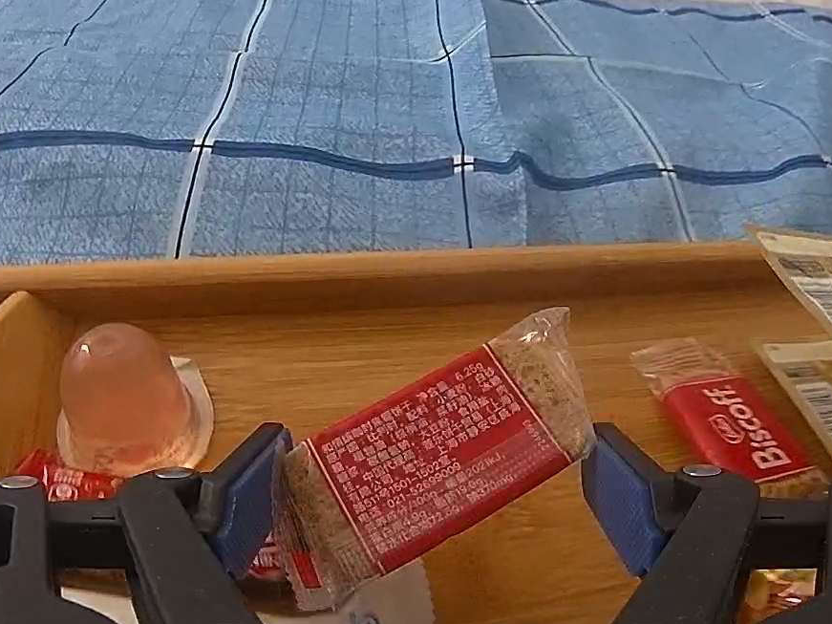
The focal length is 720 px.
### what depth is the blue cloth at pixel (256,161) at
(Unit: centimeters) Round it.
28 cm, roughly.

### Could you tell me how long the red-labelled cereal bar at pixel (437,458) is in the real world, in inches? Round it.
It's about 3 in long.

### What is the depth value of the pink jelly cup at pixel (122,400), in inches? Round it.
Around 7 in.

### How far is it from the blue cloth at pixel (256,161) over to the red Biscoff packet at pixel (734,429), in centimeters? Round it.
About 20 cm apart.

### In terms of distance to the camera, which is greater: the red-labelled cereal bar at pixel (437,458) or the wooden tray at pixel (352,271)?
the wooden tray

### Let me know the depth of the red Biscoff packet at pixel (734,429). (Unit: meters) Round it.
It's about 0.20 m away.

